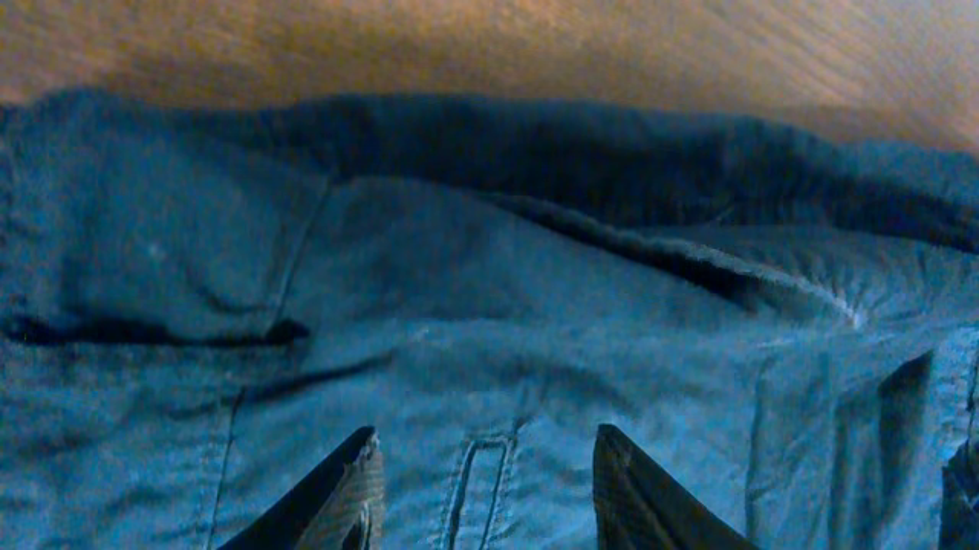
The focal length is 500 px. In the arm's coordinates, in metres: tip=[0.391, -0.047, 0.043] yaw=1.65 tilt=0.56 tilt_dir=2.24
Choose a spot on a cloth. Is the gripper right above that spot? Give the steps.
Cloth: at (484, 275)
Spot straight below the gripper: (402, 368)
Error right in the picture ~ 0.024 m
Error up in the picture ~ 0.026 m
Picture right, in the arm's axes = (cos(yaw), sin(yaw)) = (cos(1.65), sin(1.65)) = (-0.079, 0.997)
Picture up, in the arm's axes = (-sin(yaw), cos(yaw)) = (-0.997, -0.079)
Move = error right * picture right + error up * picture up = 0.024 * (-0.079, 0.997) + 0.026 * (-0.997, -0.079) = (-0.028, 0.022) m
Target = tip + move = (0.391, -0.047) + (-0.028, 0.022) = (0.363, -0.025) m
Distance to move = sqrt((-0.028)**2 + 0.022**2) = 0.036 m
Lined up (within 0.02 m)? 0.036 >= 0.02, so no
